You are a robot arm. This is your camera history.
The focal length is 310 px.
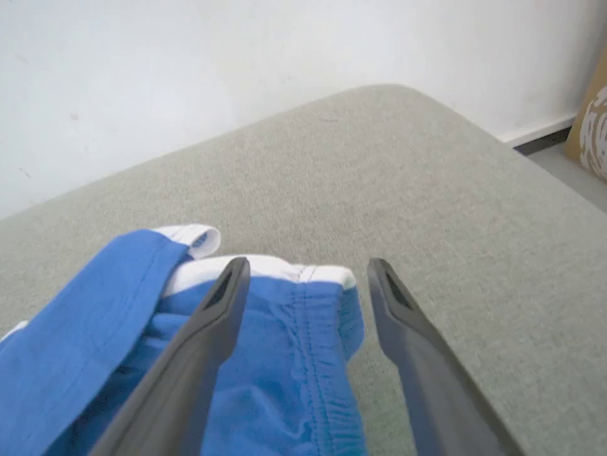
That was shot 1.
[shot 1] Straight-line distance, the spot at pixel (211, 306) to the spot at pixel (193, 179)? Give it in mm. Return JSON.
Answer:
{"estimate_mm": 252}
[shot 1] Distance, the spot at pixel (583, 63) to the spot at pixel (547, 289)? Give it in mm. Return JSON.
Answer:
{"estimate_mm": 744}
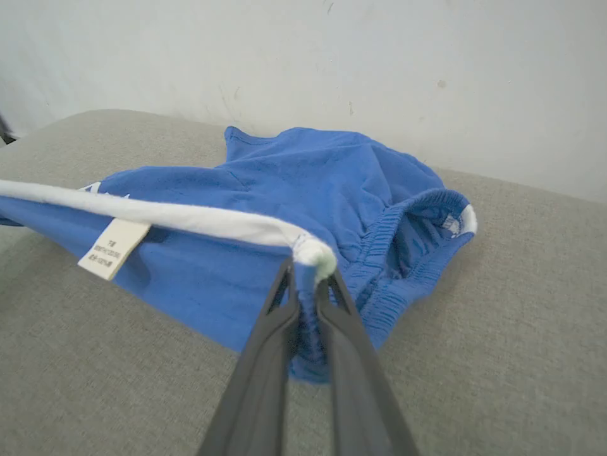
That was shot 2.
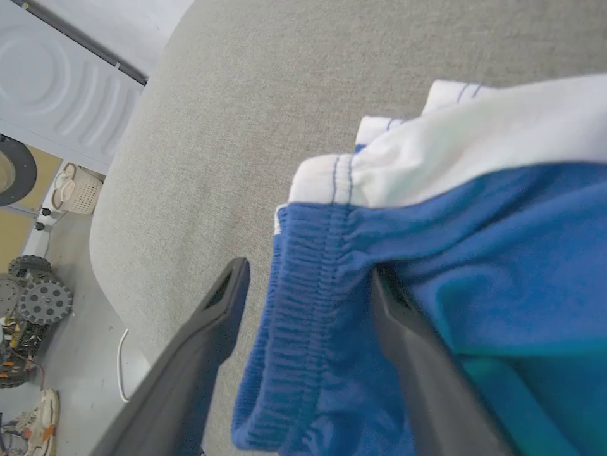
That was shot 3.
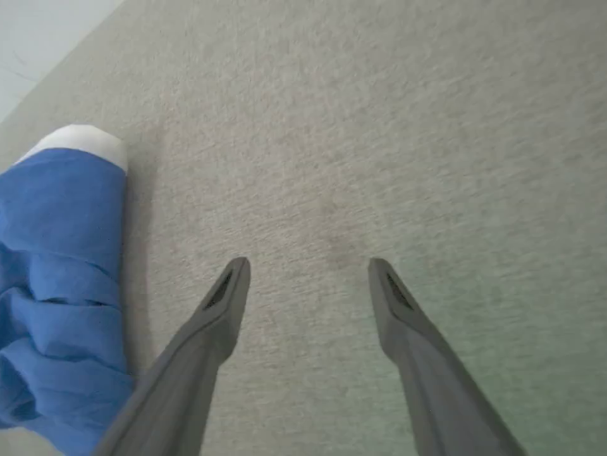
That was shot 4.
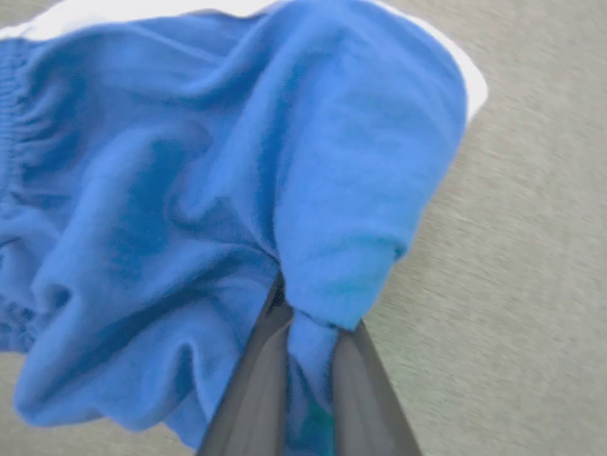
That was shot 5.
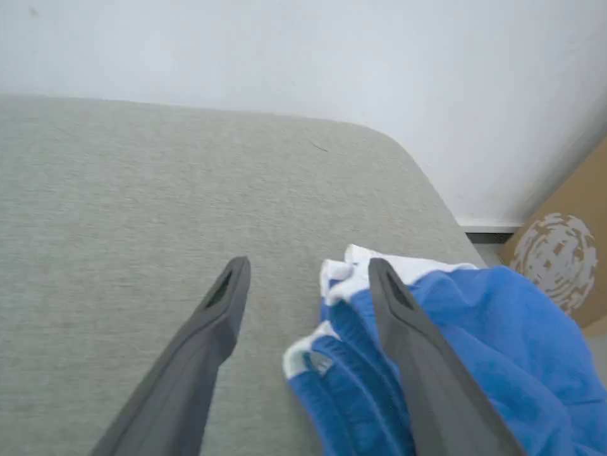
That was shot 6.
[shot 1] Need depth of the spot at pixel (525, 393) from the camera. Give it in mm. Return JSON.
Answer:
{"estimate_mm": 138}
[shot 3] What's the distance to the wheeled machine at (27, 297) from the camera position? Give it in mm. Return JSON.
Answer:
{"estimate_mm": 1497}
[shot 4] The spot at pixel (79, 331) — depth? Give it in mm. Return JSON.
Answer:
{"estimate_mm": 139}
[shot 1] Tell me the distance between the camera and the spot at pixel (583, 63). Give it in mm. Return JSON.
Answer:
{"estimate_mm": 619}
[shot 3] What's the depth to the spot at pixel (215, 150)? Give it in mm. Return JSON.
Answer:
{"estimate_mm": 248}
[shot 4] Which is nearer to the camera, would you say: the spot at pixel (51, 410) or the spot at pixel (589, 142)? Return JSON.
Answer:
{"estimate": "spot at pixel (589, 142)"}
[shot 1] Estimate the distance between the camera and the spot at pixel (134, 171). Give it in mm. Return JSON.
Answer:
{"estimate_mm": 368}
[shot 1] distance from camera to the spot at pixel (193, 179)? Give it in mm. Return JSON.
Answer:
{"estimate_mm": 312}
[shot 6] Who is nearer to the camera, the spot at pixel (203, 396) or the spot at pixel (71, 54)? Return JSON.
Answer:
{"estimate": "spot at pixel (203, 396)"}
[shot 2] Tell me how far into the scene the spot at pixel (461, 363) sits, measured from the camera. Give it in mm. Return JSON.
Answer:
{"estimate_mm": 163}
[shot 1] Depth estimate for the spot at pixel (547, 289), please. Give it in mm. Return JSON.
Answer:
{"estimate_mm": 169}
